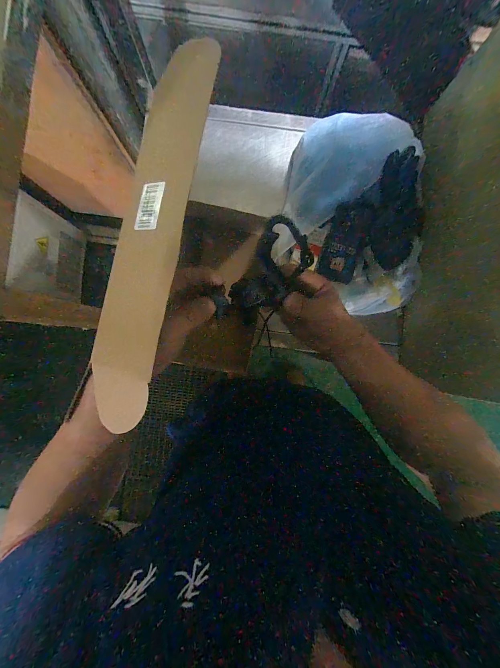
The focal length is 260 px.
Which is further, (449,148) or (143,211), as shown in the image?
(449,148)

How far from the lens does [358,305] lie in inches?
23.01

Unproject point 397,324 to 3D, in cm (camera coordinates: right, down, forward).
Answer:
(33.7, -2.1, 59.5)

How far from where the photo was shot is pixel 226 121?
60.1 cm

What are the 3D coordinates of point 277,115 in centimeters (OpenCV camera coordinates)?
(6.5, -50.4, 60.5)

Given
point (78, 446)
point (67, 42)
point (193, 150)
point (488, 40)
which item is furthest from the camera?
point (67, 42)

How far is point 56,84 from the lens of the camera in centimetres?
57.9

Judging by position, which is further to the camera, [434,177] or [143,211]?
[434,177]

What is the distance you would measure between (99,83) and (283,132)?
43.5cm

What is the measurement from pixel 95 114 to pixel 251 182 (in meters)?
0.416

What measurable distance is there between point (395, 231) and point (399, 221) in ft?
0.071

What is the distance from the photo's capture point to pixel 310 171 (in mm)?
528

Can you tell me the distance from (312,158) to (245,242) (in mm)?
278

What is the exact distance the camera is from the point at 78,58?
1.762ft

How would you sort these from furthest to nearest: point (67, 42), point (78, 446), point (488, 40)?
1. point (67, 42)
2. point (488, 40)
3. point (78, 446)

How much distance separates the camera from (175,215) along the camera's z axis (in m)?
0.252

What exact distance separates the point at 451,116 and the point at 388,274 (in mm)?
307

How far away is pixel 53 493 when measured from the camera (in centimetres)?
28.1

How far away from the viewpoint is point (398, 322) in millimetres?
597

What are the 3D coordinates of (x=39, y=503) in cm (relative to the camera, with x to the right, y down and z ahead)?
(-22.8, 18.3, 28.3)

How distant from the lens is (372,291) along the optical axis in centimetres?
58.2

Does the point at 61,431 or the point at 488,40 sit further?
the point at 488,40

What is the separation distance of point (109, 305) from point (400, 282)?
56.9 cm
